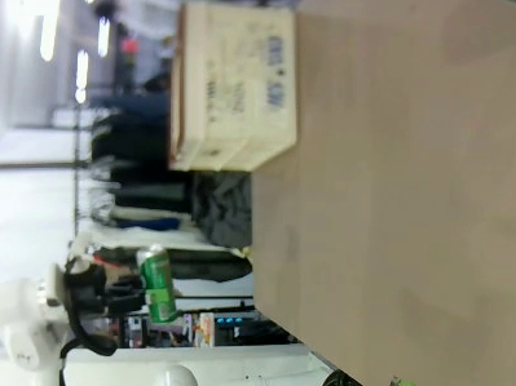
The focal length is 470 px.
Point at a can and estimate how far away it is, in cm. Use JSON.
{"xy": [153, 261], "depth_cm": 79.1}
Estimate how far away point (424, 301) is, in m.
0.422
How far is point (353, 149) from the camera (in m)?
0.576
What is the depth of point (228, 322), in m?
3.446
